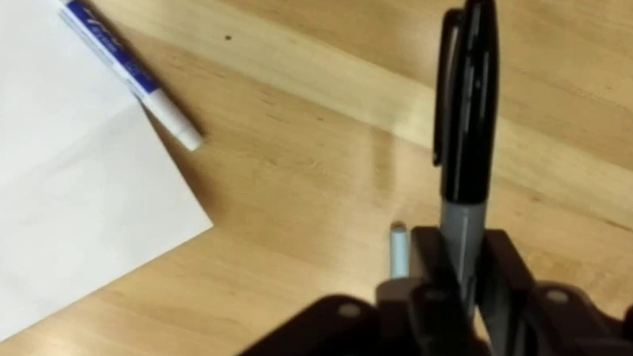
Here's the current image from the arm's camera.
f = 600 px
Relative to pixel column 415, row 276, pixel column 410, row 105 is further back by 126 mm.
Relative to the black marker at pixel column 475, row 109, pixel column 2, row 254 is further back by 157 mm.
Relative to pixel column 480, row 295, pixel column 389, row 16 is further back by 104 mm.
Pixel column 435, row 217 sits 289 mm from the camera.
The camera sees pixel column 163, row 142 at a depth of 284 mm.
